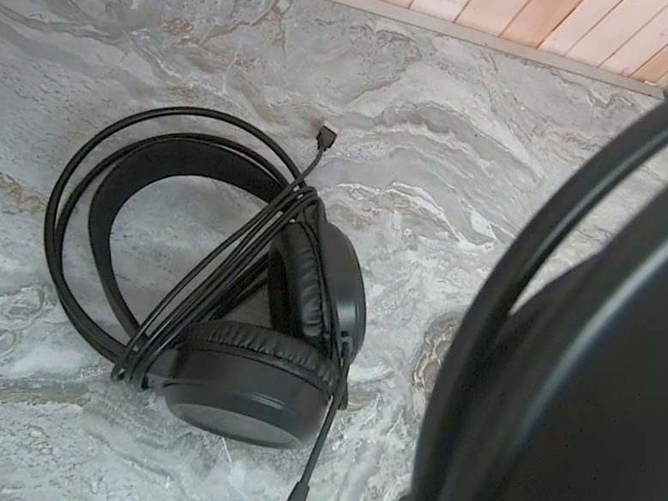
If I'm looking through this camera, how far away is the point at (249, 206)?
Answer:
482 mm
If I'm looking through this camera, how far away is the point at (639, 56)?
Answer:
759 mm
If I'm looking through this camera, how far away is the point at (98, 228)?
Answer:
395 mm
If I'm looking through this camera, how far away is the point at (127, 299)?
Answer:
430 mm
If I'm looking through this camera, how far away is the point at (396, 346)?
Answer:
494 mm
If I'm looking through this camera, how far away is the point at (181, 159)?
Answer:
432 mm
